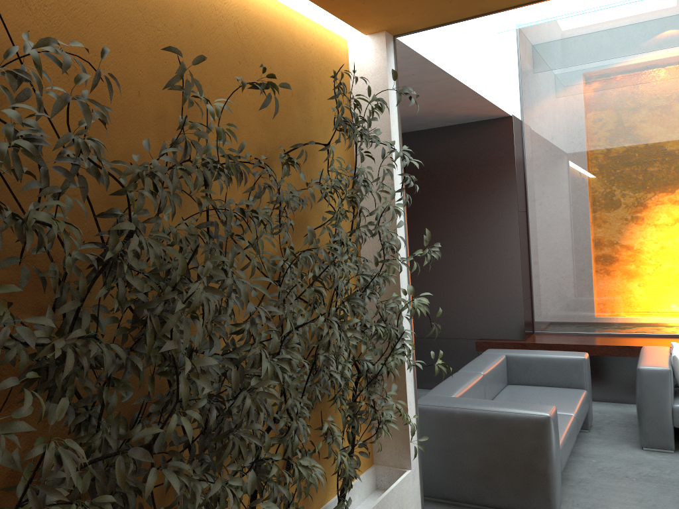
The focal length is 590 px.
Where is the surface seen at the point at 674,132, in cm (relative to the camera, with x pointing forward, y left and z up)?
(592, -337, 123)

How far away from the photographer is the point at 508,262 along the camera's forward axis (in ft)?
20.7

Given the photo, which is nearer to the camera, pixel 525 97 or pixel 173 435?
pixel 173 435

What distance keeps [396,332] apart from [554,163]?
4199 mm

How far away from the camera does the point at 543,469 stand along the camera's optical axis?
11.7 ft

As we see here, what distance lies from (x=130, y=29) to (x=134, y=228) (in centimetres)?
86

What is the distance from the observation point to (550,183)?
652 cm

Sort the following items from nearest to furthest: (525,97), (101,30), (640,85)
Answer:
(101,30) → (640,85) → (525,97)

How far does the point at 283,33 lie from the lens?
9.70 feet

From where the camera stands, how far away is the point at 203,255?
238cm

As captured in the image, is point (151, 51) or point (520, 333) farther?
point (520, 333)

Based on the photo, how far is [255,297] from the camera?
2.66 meters

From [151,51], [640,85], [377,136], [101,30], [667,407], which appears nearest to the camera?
[101,30]

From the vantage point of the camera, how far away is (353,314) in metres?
2.94

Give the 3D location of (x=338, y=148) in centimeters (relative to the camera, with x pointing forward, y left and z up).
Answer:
(341, 1, 62)

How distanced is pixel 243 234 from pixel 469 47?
11.8ft

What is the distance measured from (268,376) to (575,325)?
17.7 ft

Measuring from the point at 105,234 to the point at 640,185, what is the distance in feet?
19.2

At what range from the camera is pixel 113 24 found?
2.04 metres

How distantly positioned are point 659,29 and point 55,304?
6381mm

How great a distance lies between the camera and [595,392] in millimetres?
5963

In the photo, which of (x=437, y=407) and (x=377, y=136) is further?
(x=437, y=407)

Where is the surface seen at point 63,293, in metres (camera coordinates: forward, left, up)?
(1.57, 0.74, -0.10)
